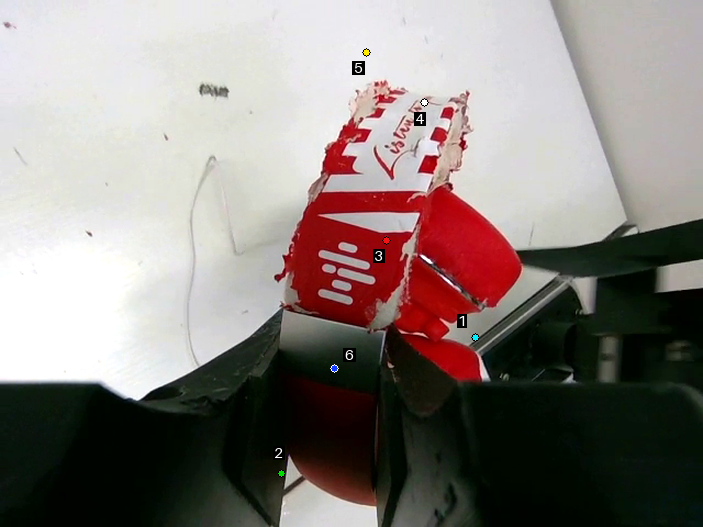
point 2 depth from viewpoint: 118 mm
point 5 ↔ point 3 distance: 477 mm
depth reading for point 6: 100 mm
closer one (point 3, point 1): point 3
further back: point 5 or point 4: point 5
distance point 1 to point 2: 471 mm
